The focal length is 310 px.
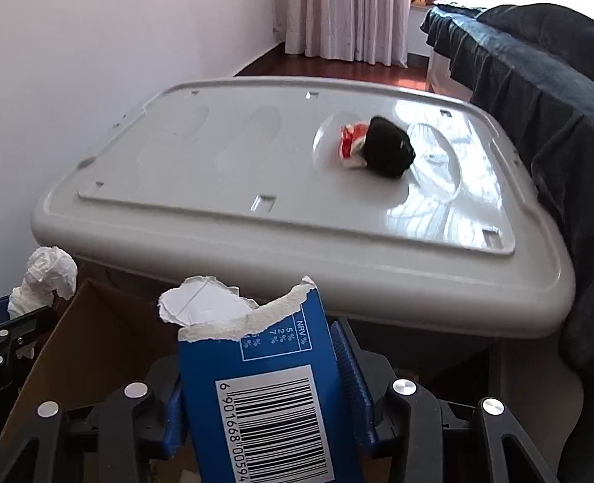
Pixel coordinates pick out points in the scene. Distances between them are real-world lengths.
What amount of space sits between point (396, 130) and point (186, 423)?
32.2 cm

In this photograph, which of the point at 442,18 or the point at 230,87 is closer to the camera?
the point at 230,87

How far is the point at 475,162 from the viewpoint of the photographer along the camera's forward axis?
0.35 meters

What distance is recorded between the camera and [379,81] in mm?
1527

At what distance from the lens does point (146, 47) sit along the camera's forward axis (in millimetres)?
744

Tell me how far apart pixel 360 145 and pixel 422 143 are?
0.12 meters

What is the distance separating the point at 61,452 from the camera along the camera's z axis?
4.3 centimetres

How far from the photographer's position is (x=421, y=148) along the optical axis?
36.5 centimetres

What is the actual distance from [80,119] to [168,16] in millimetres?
508

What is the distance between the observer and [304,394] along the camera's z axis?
0.269 ft

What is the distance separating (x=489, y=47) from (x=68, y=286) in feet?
2.53

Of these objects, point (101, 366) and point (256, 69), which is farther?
point (256, 69)

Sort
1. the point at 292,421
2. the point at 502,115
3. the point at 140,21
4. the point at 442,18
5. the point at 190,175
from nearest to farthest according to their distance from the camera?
the point at 292,421, the point at 190,175, the point at 502,115, the point at 140,21, the point at 442,18

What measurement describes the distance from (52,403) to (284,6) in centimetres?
224.8

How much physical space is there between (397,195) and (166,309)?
0.27 m

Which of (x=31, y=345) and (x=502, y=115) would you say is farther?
(x=502, y=115)

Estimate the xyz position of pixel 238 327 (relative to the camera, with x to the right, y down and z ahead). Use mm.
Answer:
(-17, 25, 88)

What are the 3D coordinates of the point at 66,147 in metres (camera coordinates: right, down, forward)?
(-0.549, -0.238, 0.572)

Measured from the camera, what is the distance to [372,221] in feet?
0.90

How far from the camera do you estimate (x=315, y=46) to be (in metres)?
1.77

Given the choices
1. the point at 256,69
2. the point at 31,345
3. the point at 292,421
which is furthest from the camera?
the point at 256,69

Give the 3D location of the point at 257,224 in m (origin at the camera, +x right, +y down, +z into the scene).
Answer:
(-0.035, -0.015, 0.275)

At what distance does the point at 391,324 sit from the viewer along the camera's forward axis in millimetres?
224
